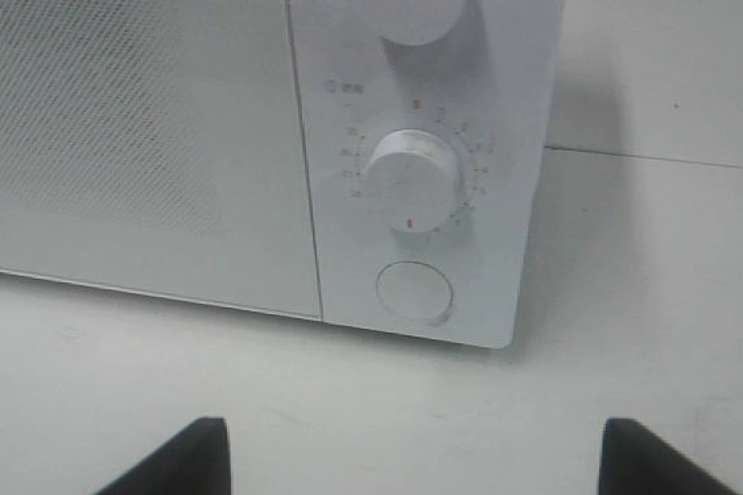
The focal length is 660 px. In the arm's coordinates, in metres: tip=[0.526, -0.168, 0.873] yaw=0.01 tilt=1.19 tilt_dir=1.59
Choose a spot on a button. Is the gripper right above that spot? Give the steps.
Button: at (413, 289)
Going straight down, the gripper lands: below the image
Error right in the image ~ 0.001 m
Error up in the image ~ 0.156 m
Image right, in the arm's axes = (cos(yaw), sin(yaw)) = (cos(0.01), sin(0.01)) = (1.000, 0.010)
Image up, in the arm's axes = (-sin(yaw), cos(yaw)) = (-0.010, 1.000)
Move = error right * image right + error up * image up = 0.001 * (1.000, 0.010) + 0.156 * (-0.010, 1.000) = (-0.001, 0.156) m
Target = tip + move = (0.526, -0.168) + (-0.001, 0.156) = (0.525, -0.012) m
Length of the move = sqrt((-0.001)**2 + 0.156**2) = 0.156 m
Lined up (within 0.02 m)? 0.156 >= 0.02, so no
